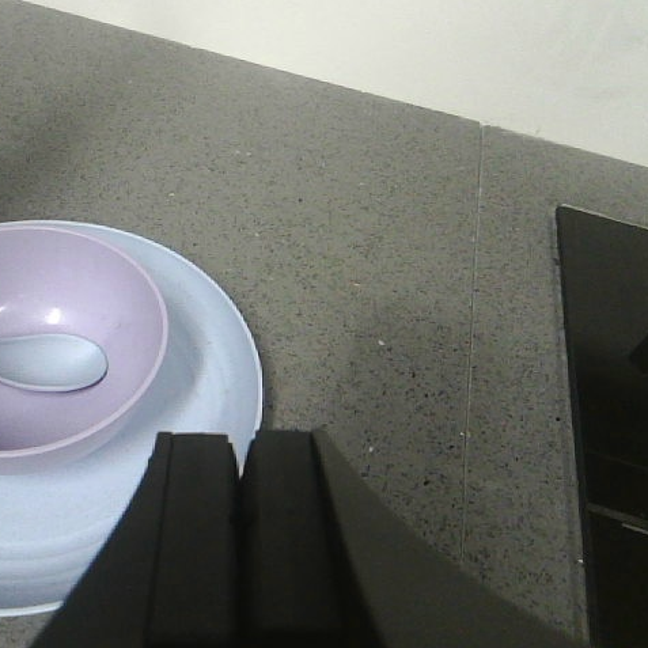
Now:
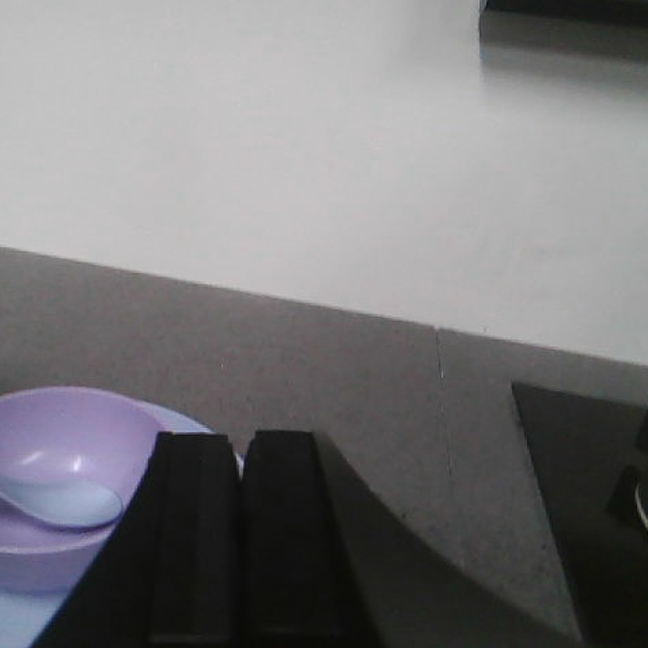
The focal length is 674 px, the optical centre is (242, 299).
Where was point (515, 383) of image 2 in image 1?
[561, 207]
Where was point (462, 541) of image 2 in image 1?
[472, 408]
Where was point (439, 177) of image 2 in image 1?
out of view
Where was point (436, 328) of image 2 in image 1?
[482, 126]
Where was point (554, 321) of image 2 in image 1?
[623, 127]
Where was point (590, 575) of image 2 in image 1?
[603, 454]
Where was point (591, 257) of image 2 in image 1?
out of view
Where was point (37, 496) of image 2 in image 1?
[8, 357]
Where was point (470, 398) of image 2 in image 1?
[507, 225]
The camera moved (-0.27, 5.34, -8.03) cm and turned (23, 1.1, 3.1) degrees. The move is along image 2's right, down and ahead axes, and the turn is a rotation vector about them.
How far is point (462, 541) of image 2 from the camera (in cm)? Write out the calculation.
Same point in image 1: (472, 408)
Lens distortion: small
With the camera's turn undone = (472, 408) rotated by (-23, -1.1, -3.1) degrees = (508, 705)
Shift in y = 705 - 541 = 164 px
Pixels from centre = 705 - 299 = 406 px
Depth = (focal length · move down - pixels from centre · move ahead) / shift = (674 · 5.34 - 406 · (-8.03)) / 164 = (3599.16 - (-3260.18)) / 164 = 6859.34 / 164 = 41.8 cm
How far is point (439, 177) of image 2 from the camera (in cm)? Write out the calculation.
Same point in image 1: out of view, so can't triangulate
Depth by eye ≈ 64.8 cm
